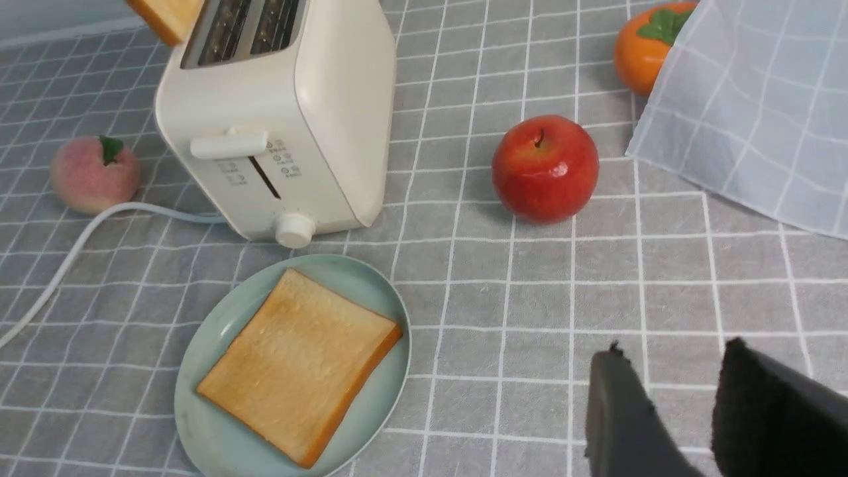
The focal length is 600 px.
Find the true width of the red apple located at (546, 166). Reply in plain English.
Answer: Just about 7.8 cm.
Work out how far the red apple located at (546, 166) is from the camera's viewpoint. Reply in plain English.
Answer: Its depth is about 43.4 cm.
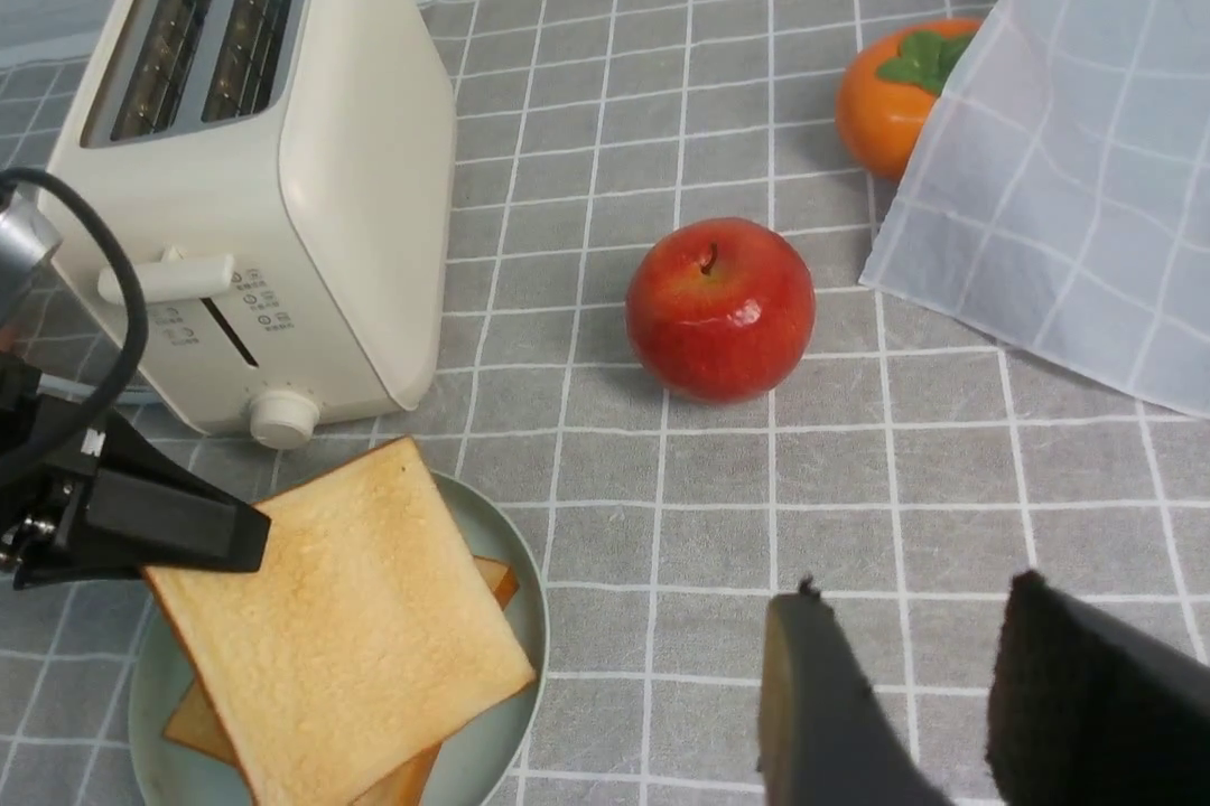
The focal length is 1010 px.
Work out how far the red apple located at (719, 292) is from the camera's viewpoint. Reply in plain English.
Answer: Its depth is about 41.9 cm.
